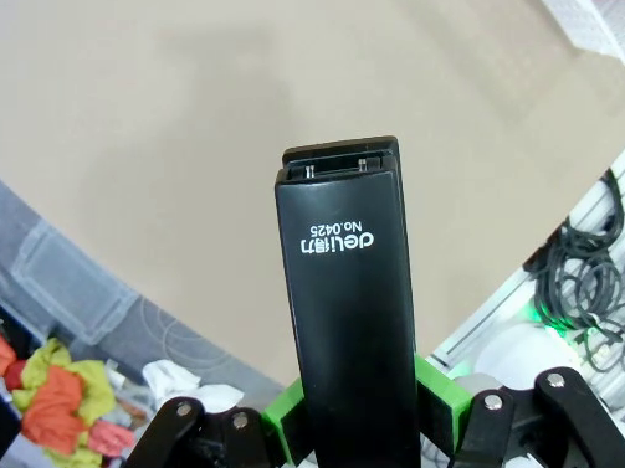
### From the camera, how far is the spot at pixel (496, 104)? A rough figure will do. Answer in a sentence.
The image puts the spot at pixel (496, 104) at a depth of 14 in.

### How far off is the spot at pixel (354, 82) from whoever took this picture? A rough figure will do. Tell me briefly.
The spot at pixel (354, 82) sits 13 in from the camera.

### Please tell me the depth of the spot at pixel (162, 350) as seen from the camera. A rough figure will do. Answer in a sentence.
The range from the camera to the spot at pixel (162, 350) is 57 in.

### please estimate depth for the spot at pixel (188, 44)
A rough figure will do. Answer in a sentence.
The camera is separated from the spot at pixel (188, 44) by 12 in.

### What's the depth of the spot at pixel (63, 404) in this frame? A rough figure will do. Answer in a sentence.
The distance between the lens and the spot at pixel (63, 404) is 49 in.

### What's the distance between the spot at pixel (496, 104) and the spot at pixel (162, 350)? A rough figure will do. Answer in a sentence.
From the spot at pixel (496, 104) to the spot at pixel (162, 350) it is 55 in.

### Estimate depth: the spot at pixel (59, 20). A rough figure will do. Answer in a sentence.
The camera sees the spot at pixel (59, 20) at a depth of 11 in.

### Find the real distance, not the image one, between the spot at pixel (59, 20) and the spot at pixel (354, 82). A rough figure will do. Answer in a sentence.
The spot at pixel (59, 20) and the spot at pixel (354, 82) sit about 9 in from each other.

